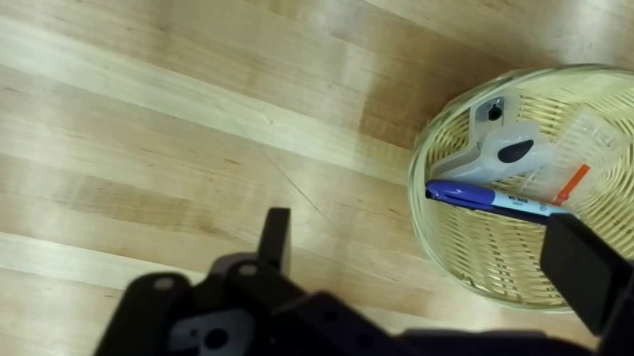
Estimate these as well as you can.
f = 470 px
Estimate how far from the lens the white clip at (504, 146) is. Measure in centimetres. around 27.4 centimetres
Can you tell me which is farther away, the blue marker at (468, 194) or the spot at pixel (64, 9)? the blue marker at (468, 194)
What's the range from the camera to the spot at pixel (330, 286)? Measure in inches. around 14.2 inches
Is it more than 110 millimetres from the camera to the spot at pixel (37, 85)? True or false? true
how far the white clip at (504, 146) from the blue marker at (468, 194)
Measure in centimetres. around 4.6 centimetres
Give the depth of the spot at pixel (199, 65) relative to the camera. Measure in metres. around 0.282 metres
